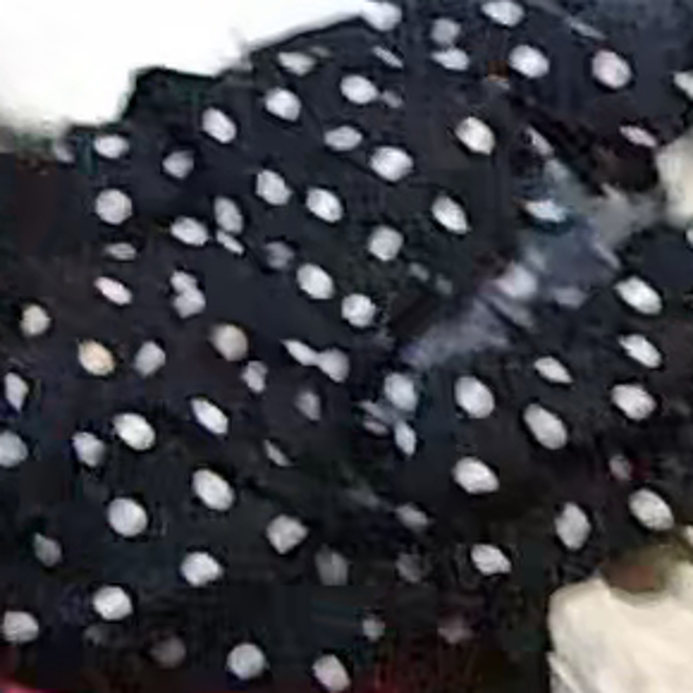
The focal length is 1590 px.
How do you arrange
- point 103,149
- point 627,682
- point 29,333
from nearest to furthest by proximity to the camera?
point 627,682 < point 29,333 < point 103,149

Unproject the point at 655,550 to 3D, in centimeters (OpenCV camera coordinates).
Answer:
(9.5, 6.3, 49.7)

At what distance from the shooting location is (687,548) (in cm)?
49.3

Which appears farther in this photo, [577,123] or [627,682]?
[577,123]

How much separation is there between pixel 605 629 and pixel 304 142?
7.49 inches

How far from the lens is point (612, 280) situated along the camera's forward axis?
0.509 m

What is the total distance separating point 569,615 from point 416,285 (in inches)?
4.47

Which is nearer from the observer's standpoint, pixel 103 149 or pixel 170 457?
pixel 170 457

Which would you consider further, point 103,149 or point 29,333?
point 103,149

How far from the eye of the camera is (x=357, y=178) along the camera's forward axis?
20.72 inches

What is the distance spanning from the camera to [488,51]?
1.836ft

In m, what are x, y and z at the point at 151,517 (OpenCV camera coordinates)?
(-0.061, 0.053, 0.492)

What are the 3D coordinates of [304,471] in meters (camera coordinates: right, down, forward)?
(-0.013, 0.039, 0.499)

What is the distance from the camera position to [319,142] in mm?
541

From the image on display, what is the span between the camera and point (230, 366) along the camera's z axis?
0.504 metres

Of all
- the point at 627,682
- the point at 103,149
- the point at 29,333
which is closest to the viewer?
the point at 627,682

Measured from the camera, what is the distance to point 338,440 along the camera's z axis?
498 mm

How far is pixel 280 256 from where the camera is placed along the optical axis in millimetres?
529

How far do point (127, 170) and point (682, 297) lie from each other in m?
0.197

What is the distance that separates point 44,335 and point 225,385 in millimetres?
63

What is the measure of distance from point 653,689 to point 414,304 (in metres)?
0.141

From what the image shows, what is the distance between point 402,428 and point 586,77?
14.0cm

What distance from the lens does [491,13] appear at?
0.568 m
